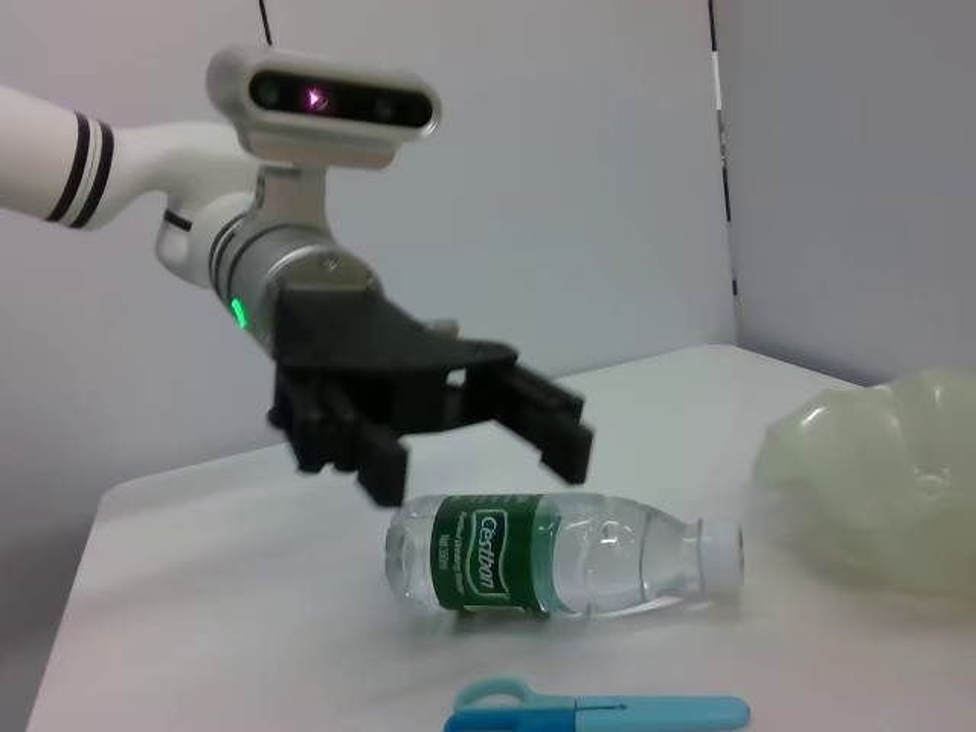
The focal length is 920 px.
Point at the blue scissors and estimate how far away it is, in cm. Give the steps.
Position in the image: (629, 709)
Edges: (455, 705), (748, 705)
Size in pixels = 748 − 455 = 293 px
Real size ≈ 12.6 cm
Distance from the camera = focal length × real size ÷ size in pixels = 920 × 12.6 ÷ 293 = 39.6 cm
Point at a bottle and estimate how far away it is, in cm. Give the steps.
Position in the image: (554, 552)
Edges: (386, 553), (741, 553)
Size in pixels = 741 − 386 = 355 px
Real size ≈ 17.8 cm
Distance from the camera = focal length × real size ÷ size in pixels = 920 × 17.8 ÷ 355 = 46.1 cm
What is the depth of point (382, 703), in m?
0.43
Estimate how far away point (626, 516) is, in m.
0.46
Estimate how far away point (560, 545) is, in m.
0.45
